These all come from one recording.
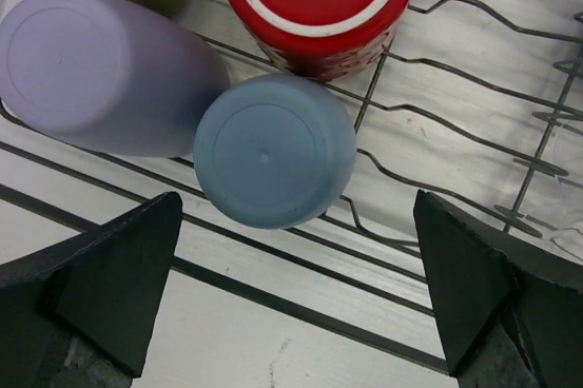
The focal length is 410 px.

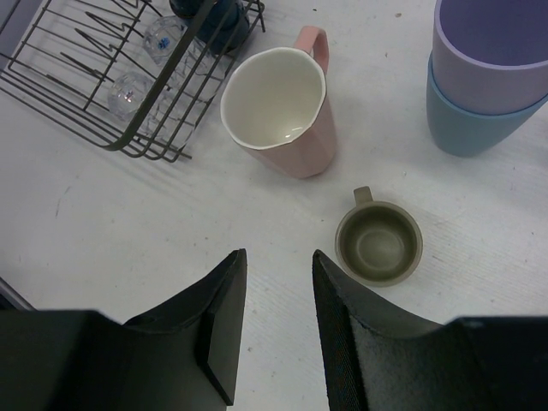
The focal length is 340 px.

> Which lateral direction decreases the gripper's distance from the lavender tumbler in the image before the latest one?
Left.
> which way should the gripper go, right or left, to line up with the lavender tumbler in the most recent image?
Right.
